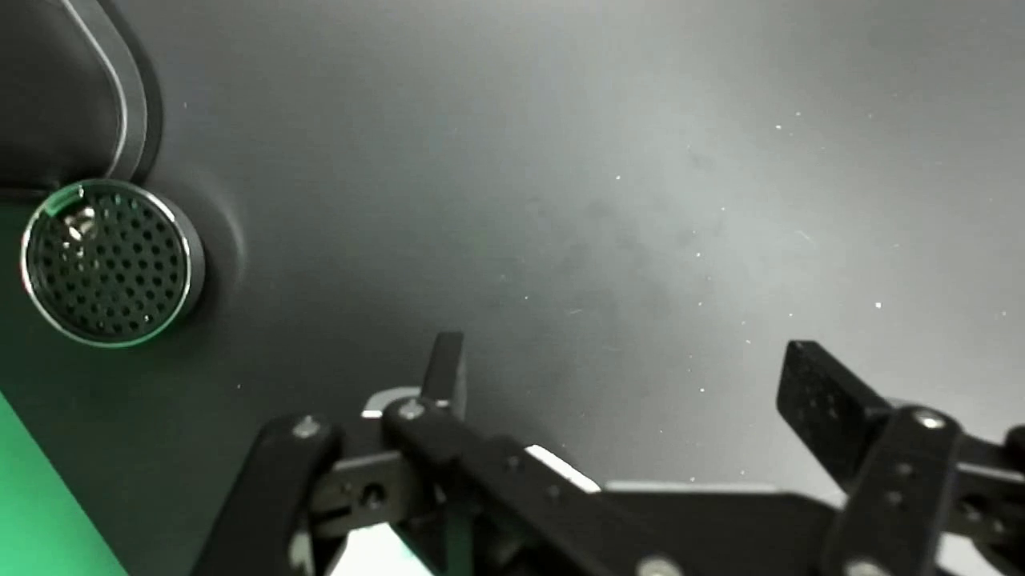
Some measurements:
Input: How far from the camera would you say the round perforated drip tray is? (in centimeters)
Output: The depth is 31.8 cm.
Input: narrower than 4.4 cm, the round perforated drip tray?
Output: No
